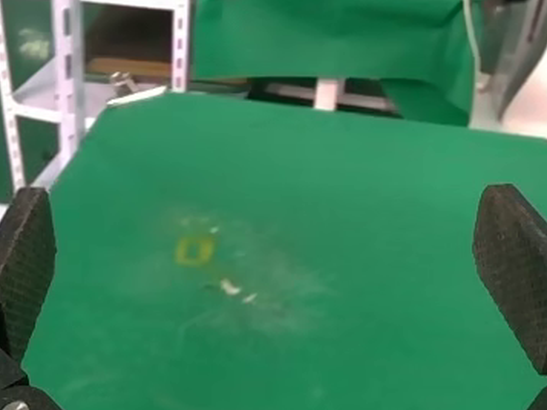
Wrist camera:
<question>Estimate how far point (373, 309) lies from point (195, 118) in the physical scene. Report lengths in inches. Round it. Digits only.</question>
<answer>13</answer>
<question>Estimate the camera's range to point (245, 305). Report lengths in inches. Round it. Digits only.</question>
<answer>22</answer>
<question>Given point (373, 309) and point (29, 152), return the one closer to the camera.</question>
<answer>point (373, 309)</answer>
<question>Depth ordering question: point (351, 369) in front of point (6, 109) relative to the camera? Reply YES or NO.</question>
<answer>YES</answer>
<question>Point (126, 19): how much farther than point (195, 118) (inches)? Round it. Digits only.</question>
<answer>50</answer>
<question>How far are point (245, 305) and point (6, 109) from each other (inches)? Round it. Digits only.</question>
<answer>52</answer>
